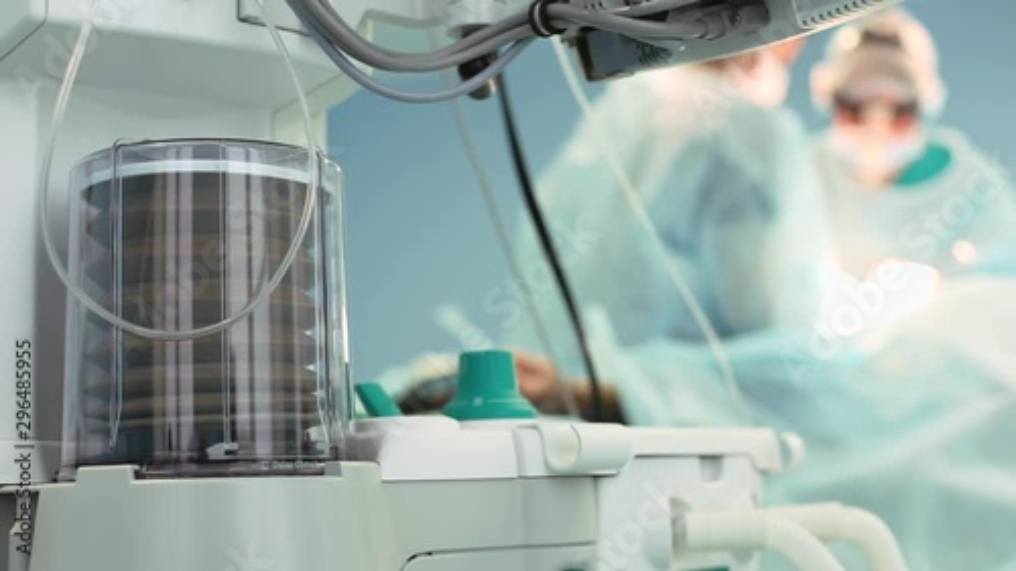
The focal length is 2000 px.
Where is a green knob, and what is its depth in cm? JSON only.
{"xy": [488, 389], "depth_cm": 151.6}
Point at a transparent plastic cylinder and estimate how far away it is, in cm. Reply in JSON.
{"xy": [200, 279], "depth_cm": 137.5}
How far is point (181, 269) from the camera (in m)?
1.37
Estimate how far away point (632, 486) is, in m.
1.50
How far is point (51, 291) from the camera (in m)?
1.45
